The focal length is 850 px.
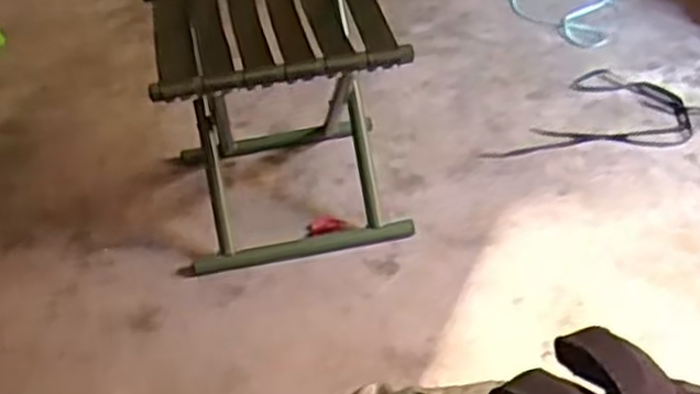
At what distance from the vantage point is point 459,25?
161.0 cm

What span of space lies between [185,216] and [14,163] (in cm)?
35.7

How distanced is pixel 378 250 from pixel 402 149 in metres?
0.251

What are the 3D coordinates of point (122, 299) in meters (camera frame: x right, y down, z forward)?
(-0.306, 0.139, 1.129)

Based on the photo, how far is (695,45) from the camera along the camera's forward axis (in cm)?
148.7

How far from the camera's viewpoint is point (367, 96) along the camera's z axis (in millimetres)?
1470

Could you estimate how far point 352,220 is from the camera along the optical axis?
3.904 feet

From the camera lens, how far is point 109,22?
5.644 feet

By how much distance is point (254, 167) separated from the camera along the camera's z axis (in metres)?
1.285

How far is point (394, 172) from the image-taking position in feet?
4.143

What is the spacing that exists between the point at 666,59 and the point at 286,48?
763 mm

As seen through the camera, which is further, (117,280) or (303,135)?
(303,135)

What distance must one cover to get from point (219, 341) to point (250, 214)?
22.3 centimetres

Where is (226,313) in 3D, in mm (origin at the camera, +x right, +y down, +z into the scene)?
(-160, 150, 1090)

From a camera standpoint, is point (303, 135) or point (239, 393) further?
point (303, 135)

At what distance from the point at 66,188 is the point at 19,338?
1.000 ft

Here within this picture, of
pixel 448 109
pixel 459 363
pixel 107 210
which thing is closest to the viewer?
pixel 459 363

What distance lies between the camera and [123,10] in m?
1.750

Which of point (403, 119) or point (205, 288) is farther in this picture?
point (403, 119)

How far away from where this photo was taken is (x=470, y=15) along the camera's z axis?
1620 mm

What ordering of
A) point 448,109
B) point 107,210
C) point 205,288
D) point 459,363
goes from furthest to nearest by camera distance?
point 448,109 → point 107,210 → point 205,288 → point 459,363

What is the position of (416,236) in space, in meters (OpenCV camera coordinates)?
(0.091, 0.054, 1.175)

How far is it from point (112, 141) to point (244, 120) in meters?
0.216
